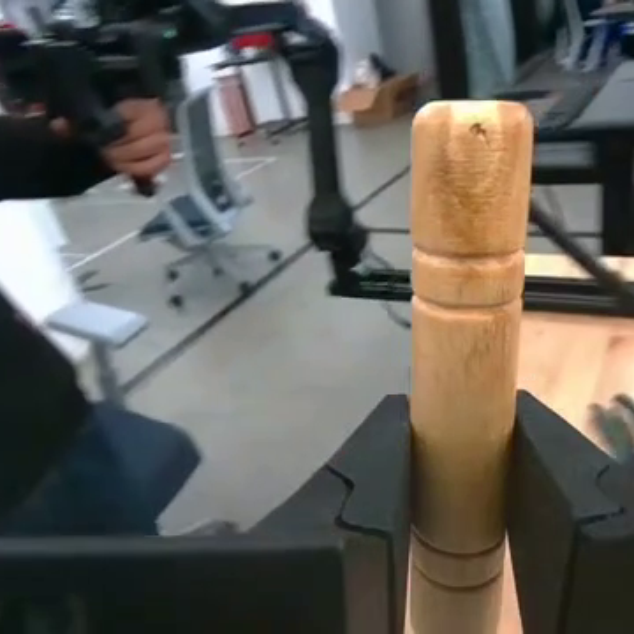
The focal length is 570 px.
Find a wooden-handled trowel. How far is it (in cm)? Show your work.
Pixel: (469, 265)
Edge pixels: (412, 366), (516, 368)
Apparent size = sqrt((516 - 412)^2 + (368 - 366)^2) = 104 px
Physical size: about 1.5 cm
Distance from the camera = focal length * physical size / apparent size = 570 * 1.5 / 104 = 8.2 cm
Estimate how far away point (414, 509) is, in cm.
9.2
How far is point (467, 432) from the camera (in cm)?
8.5
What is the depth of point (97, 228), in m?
4.507
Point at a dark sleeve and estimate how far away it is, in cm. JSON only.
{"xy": [25, 159], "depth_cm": 64.0}
